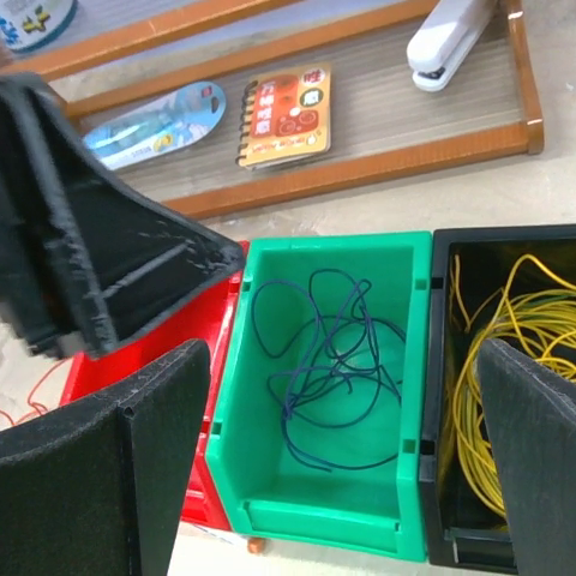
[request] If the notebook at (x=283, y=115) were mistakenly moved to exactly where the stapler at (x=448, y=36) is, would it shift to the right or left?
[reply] right
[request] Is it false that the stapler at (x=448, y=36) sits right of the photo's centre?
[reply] no
